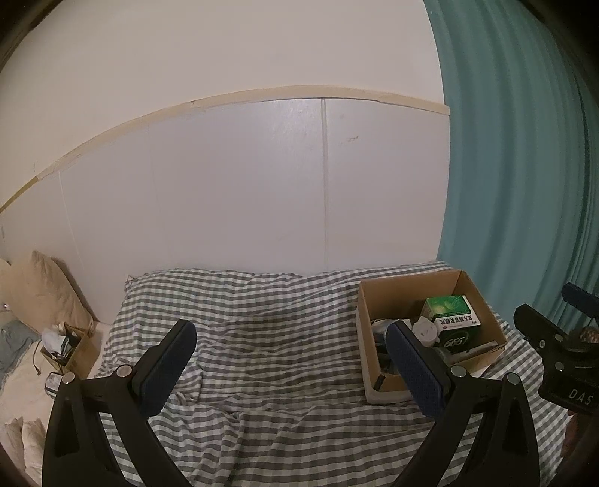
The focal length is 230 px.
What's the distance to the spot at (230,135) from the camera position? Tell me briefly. Looks like 376 mm.
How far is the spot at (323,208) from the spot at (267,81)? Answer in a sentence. It's about 282 mm.
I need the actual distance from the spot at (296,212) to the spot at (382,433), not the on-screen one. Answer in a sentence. They're about 415 mm apart.
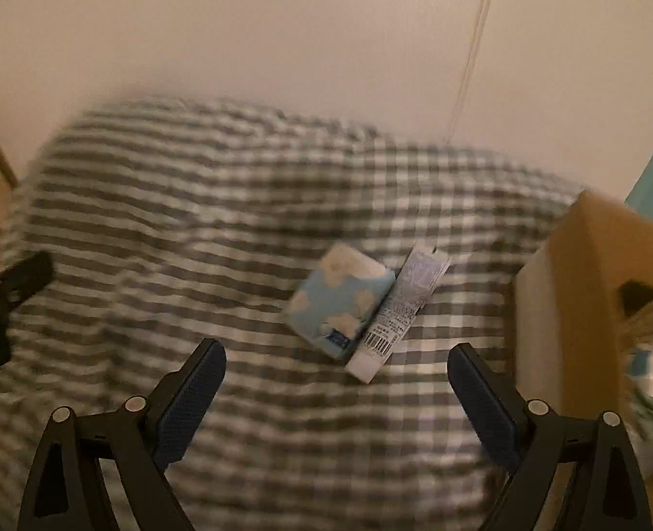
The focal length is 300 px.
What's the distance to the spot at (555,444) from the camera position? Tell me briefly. Looks like 49 mm.
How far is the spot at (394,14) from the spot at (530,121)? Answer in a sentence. It's about 168 mm.
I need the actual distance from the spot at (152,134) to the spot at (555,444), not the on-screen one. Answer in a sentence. They're about 326 mm apart.
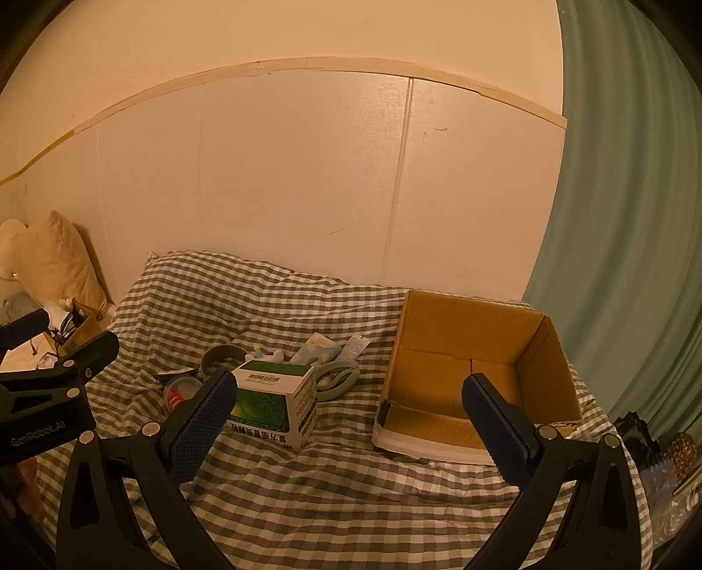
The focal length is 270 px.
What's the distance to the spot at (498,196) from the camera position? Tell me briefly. Looks like 450 mm.
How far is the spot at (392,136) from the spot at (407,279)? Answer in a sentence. It's about 284 mm.
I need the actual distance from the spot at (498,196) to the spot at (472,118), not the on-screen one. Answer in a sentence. They're about 161 mm apart.
